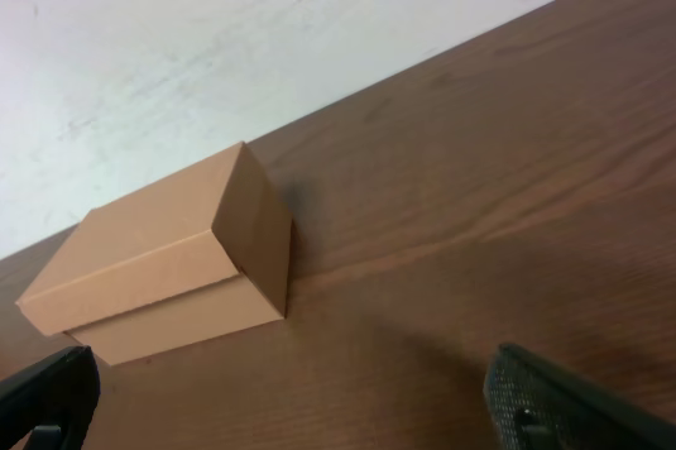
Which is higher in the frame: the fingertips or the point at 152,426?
The fingertips are higher in the frame.
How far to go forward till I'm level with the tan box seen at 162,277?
Around 7.1 inches to go.
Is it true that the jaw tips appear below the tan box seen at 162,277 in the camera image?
Yes.
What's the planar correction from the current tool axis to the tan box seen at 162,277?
Shift 3.6 inches left and 3.3 inches down.
